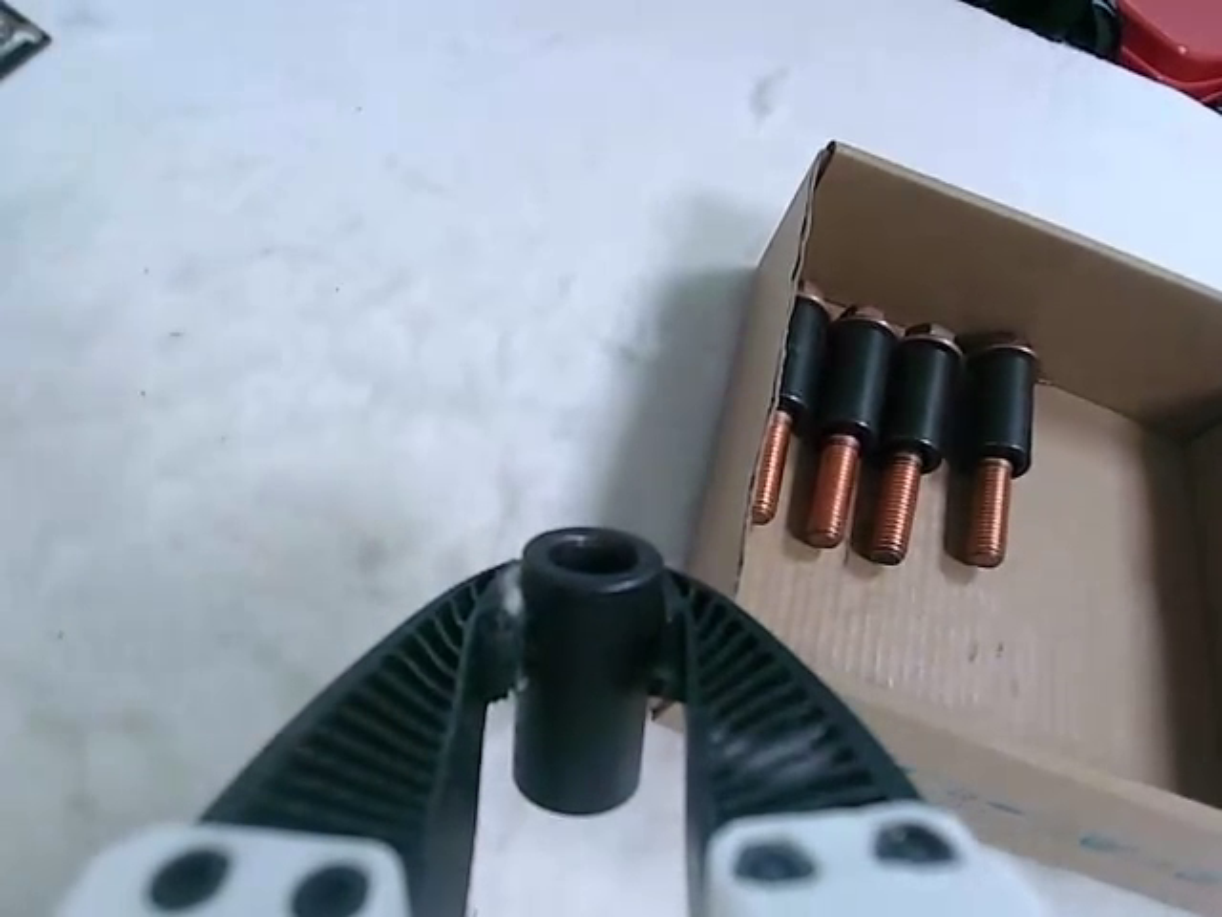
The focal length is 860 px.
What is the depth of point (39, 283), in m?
0.209
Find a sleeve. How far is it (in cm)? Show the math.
Location: (583, 707)
Edges: (519, 669), (653, 673)
Size in the image = √((653 − 519)² + (673 − 669)²) = 134 px
Actual size ≈ 2.0 cm
Distance from the camera = focal length × actual size ÷ size in the image = 860 × 2.0 ÷ 134 = 12.8 cm
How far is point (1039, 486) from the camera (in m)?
0.250
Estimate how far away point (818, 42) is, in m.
0.333
